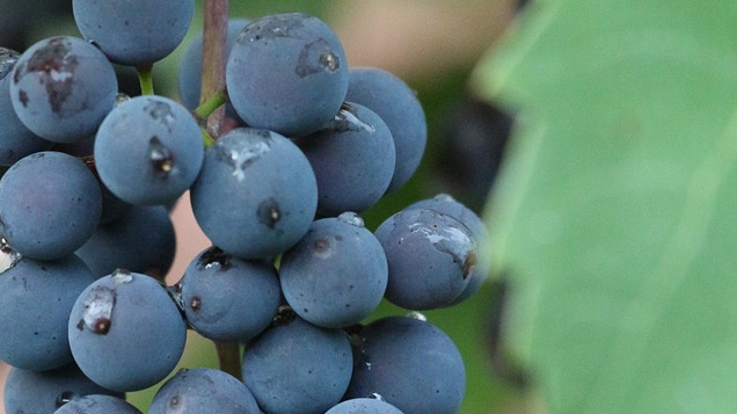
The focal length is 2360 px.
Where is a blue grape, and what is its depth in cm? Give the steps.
Location: (255, 193)
Edges: (250, 128), (260, 260)
Span in the image = sqrt((260 - 250)^2 + (260 - 128)^2) = 132 px
True span: about 1.4 cm
Distance = focal length * true span / span in the image = 2360 * 1.4 / 132 = 25.0 cm
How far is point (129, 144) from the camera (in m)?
0.24
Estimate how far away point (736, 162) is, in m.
0.24
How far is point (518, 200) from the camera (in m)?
0.24
